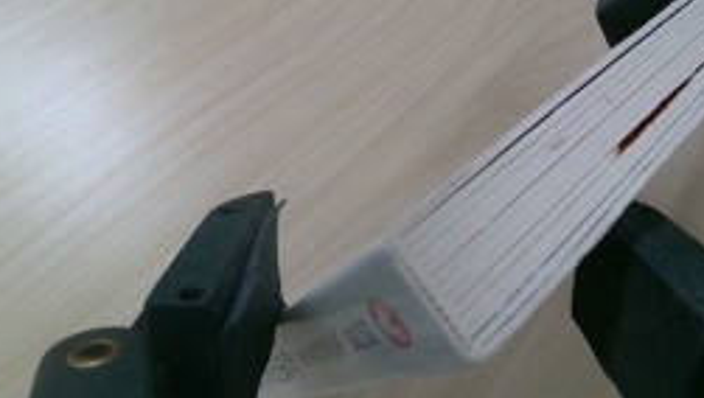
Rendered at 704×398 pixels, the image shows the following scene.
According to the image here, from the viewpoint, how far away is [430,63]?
12.64 inches

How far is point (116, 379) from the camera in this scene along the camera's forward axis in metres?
0.06

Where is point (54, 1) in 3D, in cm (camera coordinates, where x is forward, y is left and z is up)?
(37.6, 18.1, 12.1)

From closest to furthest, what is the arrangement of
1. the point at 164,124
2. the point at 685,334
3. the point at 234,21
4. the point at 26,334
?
the point at 685,334 → the point at 26,334 → the point at 164,124 → the point at 234,21

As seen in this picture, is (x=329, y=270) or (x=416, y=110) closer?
(x=329, y=270)

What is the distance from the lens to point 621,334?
0.281ft

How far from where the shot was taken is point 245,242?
87 millimetres

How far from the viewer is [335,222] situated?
24.8cm

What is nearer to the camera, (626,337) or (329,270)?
(626,337)

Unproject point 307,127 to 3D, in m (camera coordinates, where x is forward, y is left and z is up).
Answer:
(0.289, 0.021, 0.034)

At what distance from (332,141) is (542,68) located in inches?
4.78

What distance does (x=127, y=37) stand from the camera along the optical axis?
0.34m

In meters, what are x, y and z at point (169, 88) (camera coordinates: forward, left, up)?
(0.313, 0.093, 0.056)

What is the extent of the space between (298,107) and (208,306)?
0.768 feet

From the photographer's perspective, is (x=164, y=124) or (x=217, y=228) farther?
(x=164, y=124)

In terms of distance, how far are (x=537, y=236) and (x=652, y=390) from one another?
0.084 feet

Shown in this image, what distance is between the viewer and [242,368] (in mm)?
80

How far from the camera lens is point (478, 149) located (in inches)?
10.84

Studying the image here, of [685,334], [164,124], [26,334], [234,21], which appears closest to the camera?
[685,334]

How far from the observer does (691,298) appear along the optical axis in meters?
0.07

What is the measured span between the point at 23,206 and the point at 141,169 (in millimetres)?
50

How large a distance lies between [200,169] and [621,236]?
215mm

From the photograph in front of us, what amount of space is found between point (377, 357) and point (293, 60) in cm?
26.3
